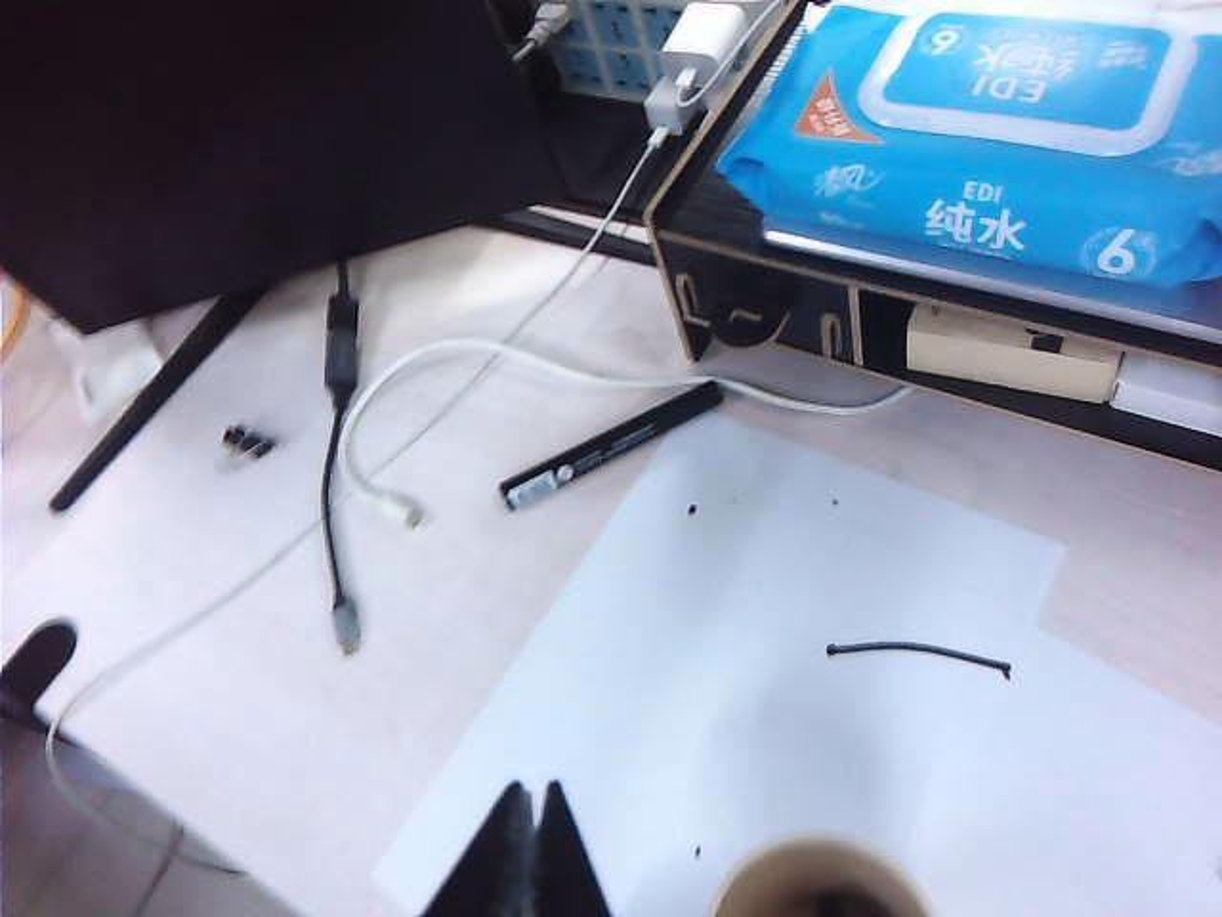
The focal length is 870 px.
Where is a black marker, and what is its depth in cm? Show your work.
Location: (548, 476)
Edges: (504, 498), (720, 393)
Size in pixels = √((720 - 504)² + (498 - 393)²) = 240 px
Real size ≈ 13.7 cm
Distance = focal length × real size / size in pixels = 870 × 13.7 / 240 = 49.7 cm
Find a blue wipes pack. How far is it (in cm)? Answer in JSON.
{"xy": [1051, 138], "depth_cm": 32.6}
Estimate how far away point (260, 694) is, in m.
0.480
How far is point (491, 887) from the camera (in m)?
0.079
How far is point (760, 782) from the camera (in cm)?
39.0
